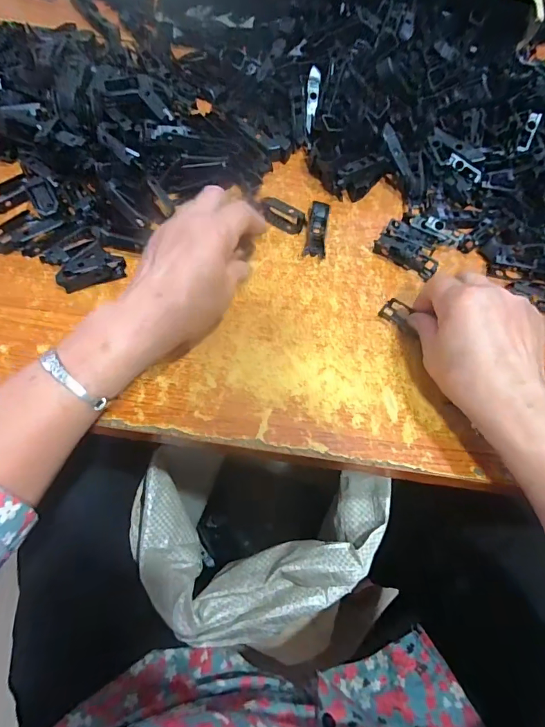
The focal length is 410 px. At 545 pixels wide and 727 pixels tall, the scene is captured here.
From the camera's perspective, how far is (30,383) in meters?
0.249

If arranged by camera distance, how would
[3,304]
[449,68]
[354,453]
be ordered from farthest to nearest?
[449,68] > [3,304] > [354,453]

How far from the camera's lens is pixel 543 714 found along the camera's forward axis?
34.8cm

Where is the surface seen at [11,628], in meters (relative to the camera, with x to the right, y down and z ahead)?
(-0.246, 0.249, 0.384)

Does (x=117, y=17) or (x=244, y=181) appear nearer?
(x=244, y=181)

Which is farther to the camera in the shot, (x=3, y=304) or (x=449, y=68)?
(x=449, y=68)

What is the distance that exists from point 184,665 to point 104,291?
0.363 metres

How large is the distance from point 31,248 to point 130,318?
17.6 centimetres

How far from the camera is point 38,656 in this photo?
387 millimetres

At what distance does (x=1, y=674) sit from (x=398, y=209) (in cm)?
58.6

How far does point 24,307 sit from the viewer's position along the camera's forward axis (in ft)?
1.136

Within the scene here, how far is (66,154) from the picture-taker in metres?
0.375

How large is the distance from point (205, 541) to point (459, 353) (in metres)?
0.530

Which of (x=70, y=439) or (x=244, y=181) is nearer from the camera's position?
(x=70, y=439)

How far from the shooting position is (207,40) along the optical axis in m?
0.521

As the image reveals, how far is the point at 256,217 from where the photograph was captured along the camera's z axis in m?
0.337

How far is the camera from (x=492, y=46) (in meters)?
0.512

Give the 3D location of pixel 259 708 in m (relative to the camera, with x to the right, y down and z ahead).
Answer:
(-0.011, 0.272, 0.322)

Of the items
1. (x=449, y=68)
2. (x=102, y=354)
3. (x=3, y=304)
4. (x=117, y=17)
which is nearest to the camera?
(x=102, y=354)

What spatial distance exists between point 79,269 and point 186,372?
127 mm

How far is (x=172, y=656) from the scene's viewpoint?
0.389 m

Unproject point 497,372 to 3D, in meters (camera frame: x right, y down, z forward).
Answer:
(0.145, 0.006, 0.262)

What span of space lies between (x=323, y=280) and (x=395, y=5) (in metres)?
0.364
